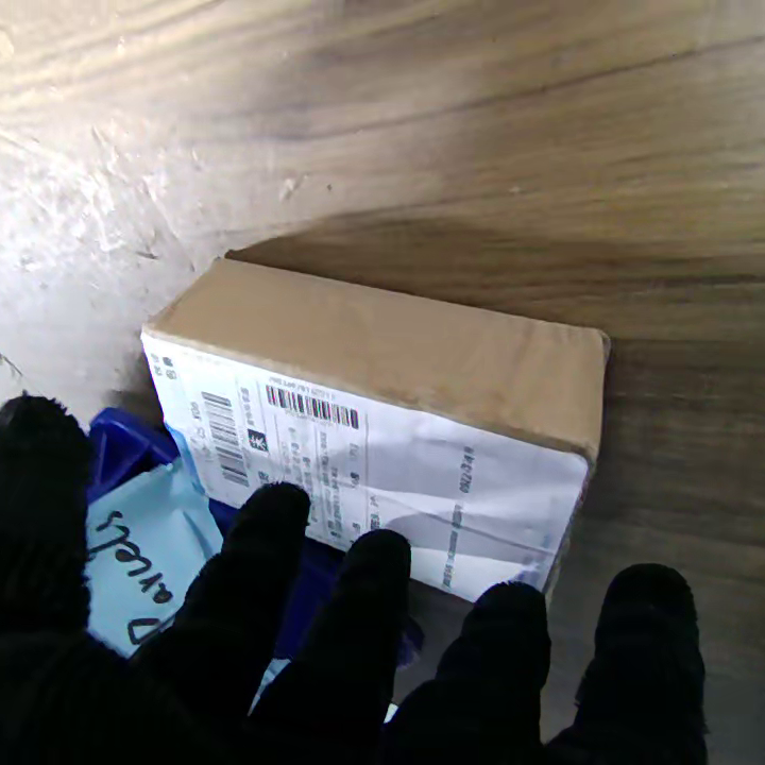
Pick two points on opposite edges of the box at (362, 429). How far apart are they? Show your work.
Real span ≈ 7.6 cm
Edges: (340, 548), (389, 292)
Span in pixels = √((389 - 340)² + (548 - 292)²) = 261 px
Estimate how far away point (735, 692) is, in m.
0.22
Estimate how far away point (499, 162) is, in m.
0.14
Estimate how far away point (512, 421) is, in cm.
12.5
